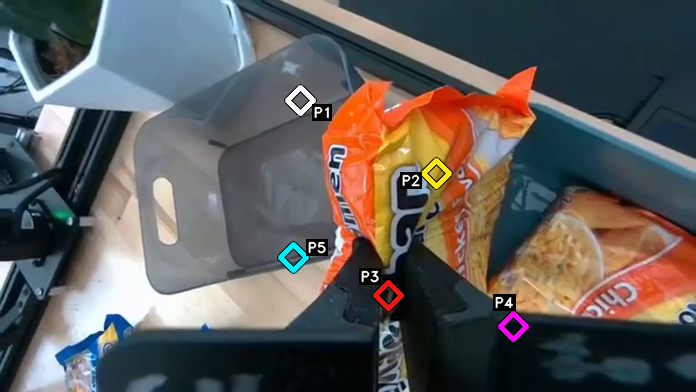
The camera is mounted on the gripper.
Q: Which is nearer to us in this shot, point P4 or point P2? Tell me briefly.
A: I'd say point P4.
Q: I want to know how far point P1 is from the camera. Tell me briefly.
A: 310 millimeters, roughly.
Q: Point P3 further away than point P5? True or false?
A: False
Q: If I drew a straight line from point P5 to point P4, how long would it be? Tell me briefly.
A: My estimate is 280 millimeters.
